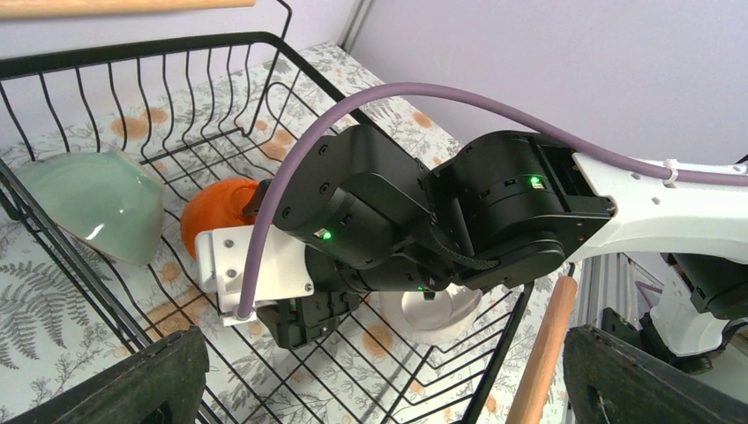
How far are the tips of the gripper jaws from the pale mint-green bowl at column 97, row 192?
The straight-line distance between the gripper tips and the pale mint-green bowl at column 97, row 192 is 11.9 inches.
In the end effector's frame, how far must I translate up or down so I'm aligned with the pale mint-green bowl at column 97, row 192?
The TCP, moving up or down in the gripper's own frame to center on the pale mint-green bowl at column 97, row 192, needs to go 1.6 inches down.
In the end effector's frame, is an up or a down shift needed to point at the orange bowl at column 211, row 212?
For pointing at the orange bowl at column 211, row 212, the required vertical shift in the tool frame is down.
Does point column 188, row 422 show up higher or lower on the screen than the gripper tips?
Point column 188, row 422 is lower in the image.
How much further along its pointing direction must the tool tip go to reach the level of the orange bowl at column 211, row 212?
The forward distance from the fingertips along the tool axis to the orange bowl at column 211, row 212 is 8.1 inches.
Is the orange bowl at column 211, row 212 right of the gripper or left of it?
The lateral correction needed for the orange bowl at column 211, row 212 is to the left.
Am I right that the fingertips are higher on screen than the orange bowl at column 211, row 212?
No.
